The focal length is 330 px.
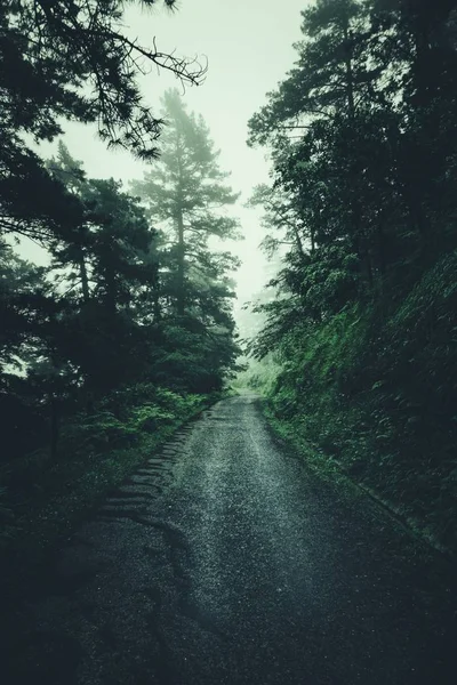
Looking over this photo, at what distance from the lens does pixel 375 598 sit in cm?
329

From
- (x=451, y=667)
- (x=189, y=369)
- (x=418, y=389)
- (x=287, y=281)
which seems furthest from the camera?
(x=189, y=369)

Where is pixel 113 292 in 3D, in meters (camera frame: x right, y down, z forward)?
(-4.53, -1.96, 12.84)

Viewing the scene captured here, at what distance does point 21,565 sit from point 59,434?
21.5 ft

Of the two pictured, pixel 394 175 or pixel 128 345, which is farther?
pixel 128 345

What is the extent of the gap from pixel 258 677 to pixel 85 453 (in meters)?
7.13

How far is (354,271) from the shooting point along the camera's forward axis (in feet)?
38.2

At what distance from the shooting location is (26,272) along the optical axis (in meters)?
26.9

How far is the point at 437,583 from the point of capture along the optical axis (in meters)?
3.45

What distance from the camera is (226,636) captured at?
2.92 metres

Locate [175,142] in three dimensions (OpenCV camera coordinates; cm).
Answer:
(-348, -1313, 2128)

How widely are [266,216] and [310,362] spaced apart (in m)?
10.3

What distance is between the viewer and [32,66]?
6.68m

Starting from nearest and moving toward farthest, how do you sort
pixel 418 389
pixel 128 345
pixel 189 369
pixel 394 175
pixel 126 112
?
pixel 126 112
pixel 418 389
pixel 394 175
pixel 128 345
pixel 189 369

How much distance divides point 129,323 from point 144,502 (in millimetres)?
8568

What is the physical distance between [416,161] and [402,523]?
7.58 m

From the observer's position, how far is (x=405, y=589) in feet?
11.1

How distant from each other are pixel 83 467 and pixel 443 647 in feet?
22.8

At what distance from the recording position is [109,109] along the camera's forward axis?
14.4 ft

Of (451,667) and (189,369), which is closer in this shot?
(451,667)

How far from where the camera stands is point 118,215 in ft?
45.7

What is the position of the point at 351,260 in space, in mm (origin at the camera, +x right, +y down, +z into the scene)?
(4074, -2710, 10781)

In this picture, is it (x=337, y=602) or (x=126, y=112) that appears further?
(x=126, y=112)
